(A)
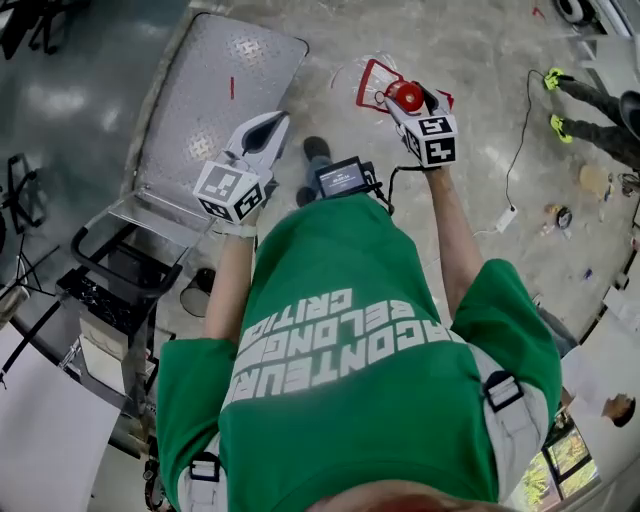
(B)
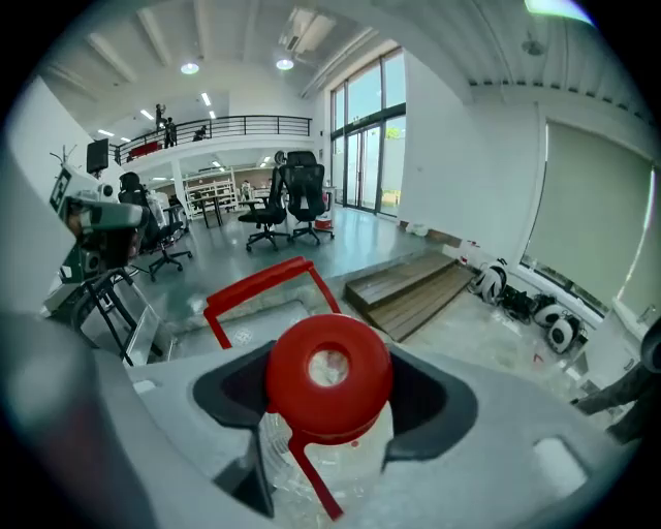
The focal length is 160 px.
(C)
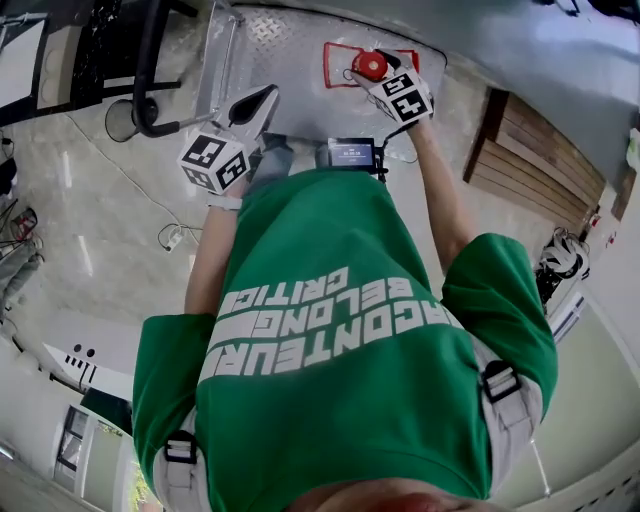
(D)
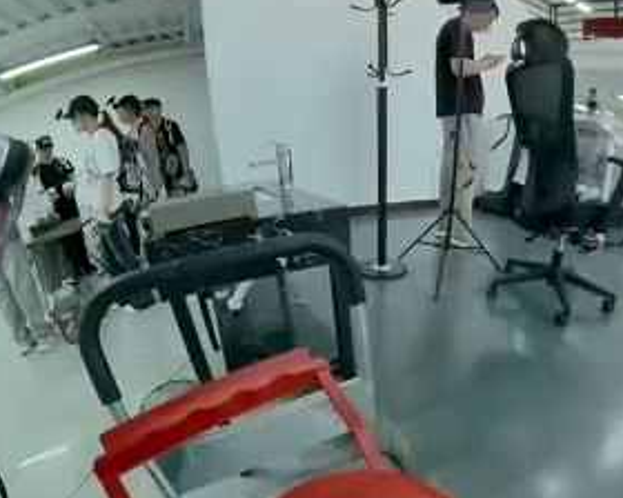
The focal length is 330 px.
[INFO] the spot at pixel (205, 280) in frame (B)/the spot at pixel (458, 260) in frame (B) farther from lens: the spot at pixel (458, 260) in frame (B)
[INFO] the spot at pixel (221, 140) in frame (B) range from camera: 3.74 m
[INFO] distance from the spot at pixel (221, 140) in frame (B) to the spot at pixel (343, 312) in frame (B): 6.47 m
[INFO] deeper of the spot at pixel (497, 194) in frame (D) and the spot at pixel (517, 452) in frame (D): the spot at pixel (497, 194) in frame (D)
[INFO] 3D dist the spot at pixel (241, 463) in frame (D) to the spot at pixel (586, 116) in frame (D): 3.13 m
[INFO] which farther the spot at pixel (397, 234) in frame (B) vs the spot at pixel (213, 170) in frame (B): the spot at pixel (213, 170) in frame (B)
